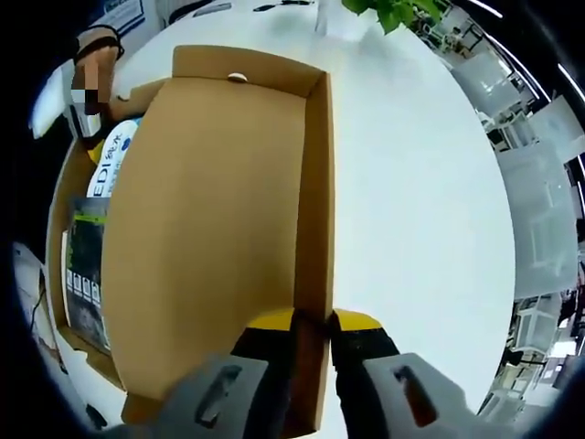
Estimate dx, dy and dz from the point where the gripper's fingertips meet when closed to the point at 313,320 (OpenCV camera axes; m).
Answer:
(-0.007, 0.005, -0.020)

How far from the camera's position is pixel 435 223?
231mm

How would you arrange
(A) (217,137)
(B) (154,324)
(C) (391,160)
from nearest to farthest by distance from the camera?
1. (B) (154,324)
2. (A) (217,137)
3. (C) (391,160)

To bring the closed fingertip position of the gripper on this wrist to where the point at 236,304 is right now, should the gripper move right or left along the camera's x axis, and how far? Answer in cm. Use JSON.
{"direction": "left", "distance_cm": 6.2}

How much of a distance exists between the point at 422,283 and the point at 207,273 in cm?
24.1

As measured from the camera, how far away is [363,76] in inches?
11.08

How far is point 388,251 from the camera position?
20.9 centimetres

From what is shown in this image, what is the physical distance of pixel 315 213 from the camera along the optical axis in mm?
132

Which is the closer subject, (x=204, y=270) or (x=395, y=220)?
(x=204, y=270)

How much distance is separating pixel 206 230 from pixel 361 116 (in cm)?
25.6

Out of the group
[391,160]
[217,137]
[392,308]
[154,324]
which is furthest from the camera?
[391,160]

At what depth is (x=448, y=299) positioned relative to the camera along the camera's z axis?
0.692ft

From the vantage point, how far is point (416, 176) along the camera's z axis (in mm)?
242

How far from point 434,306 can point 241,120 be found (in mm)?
323

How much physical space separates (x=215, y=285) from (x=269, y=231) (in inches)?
2.30

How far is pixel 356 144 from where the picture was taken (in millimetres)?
234

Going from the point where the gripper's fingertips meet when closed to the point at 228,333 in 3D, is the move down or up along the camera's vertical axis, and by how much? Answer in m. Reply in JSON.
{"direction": "down", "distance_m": 0.027}

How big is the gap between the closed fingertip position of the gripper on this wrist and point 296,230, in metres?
0.059

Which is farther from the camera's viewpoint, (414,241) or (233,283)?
(414,241)

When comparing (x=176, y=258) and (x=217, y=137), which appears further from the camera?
(x=217, y=137)

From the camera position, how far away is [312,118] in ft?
0.544

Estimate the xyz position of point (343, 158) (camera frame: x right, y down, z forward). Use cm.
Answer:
(4.6, -7.8, 22.5)

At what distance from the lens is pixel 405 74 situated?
12.66 inches

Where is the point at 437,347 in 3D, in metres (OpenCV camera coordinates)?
(0.196, 0.185, 0.193)

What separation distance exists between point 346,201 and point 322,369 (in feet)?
0.556

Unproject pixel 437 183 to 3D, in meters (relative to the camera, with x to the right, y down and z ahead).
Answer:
(0.206, -0.062, 0.249)
